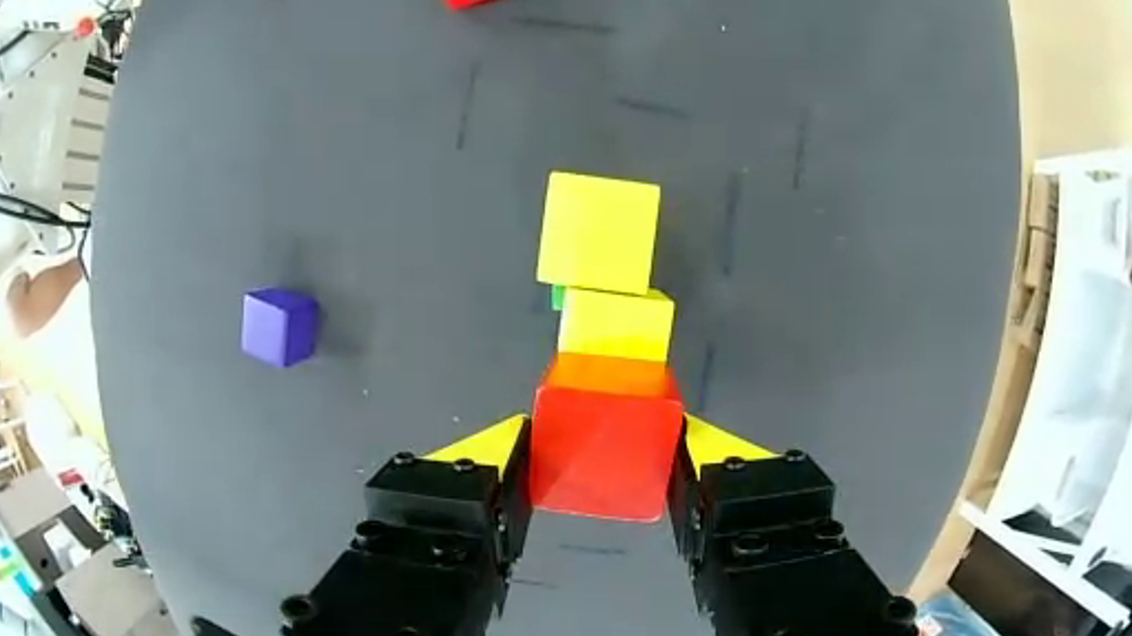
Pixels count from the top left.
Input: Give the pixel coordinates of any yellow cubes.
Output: (x=599, y=233)
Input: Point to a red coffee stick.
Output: No red coffee stick in this image
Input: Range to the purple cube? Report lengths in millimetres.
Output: 174
